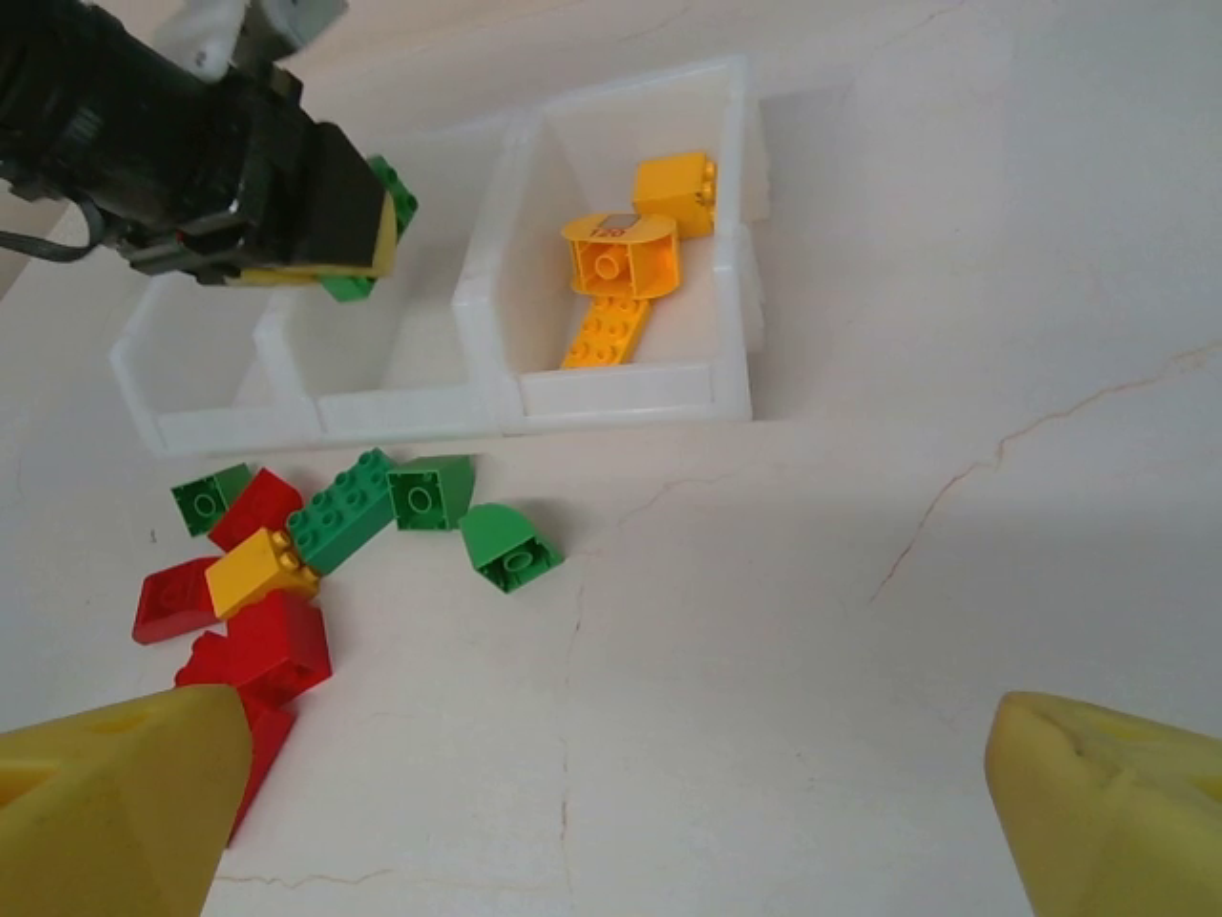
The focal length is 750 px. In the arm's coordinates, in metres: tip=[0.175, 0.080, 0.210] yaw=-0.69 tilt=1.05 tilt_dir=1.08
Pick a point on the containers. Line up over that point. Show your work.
Containers: pixel (631, 392)
Where the gripper would land: (809, 850)
Error right in the image ≈ -0.050 m
Error up in the image ≈ 0.179 m
Image right, in the arm's axes = (cos(yaw), sin(yaw)) = (cos(-0.69), sin(-0.69)) = (0.771, -0.637)
Image up, in the arm's axes = (-sin(yaw), cos(yaw)) = (0.637, 0.771)
Move = error right · image right + error up · image up = -0.050 · (0.771, -0.637) + 0.179 · (0.637, 0.771) = (0.075, 0.170) m
New position = tip + move = (0.175, 0.080) + (0.075, 0.170) = (0.250, 0.250) m
Length of the move = √(0.075² + 0.170²) = 0.186 m
Lined up to begin with (within 0.02 m)? 0.186 ≥ 0.02, so no
